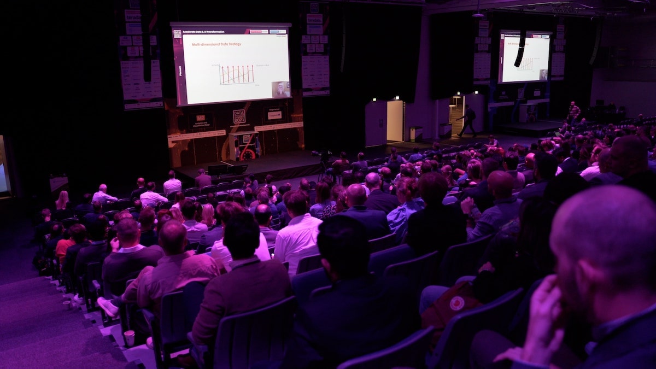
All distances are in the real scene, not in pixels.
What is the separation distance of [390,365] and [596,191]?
3.67ft

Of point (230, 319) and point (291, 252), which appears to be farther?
point (291, 252)

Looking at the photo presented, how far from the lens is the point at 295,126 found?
15.6 meters

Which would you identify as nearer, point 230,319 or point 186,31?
point 230,319

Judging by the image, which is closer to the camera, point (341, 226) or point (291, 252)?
point (341, 226)

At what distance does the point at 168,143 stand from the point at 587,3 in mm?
13038

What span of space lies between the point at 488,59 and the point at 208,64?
39.1 ft

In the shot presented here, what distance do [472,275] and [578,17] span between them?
77.6ft

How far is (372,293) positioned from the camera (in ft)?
6.40

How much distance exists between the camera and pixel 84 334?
447cm

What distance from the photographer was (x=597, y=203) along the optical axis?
1.03 m

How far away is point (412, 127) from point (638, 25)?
13.9 m

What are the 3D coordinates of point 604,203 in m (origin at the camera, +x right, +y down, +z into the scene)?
(0.57, 0.04, 1.03)

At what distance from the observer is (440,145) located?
17.9 metres

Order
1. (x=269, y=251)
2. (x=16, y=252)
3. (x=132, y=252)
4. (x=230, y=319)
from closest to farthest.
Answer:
(x=230, y=319), (x=132, y=252), (x=269, y=251), (x=16, y=252)

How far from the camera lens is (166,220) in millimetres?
4727

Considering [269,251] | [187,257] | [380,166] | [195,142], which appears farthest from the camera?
[195,142]

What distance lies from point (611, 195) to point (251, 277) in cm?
199

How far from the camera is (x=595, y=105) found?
81.7 feet

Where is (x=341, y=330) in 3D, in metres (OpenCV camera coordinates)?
(0.05, 0.54, 1.85)

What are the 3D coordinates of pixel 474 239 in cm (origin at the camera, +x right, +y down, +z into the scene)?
(111, 42, 382)

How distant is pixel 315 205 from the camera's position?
5.89 m

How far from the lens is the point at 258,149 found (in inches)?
577
